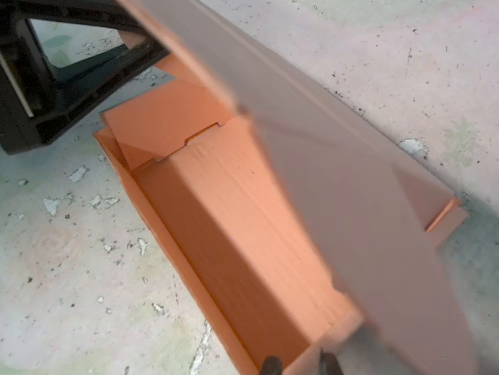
whats the distance to the long tray at (232, 228) from the gripper fingers
Use centimetres.
About 11.3cm
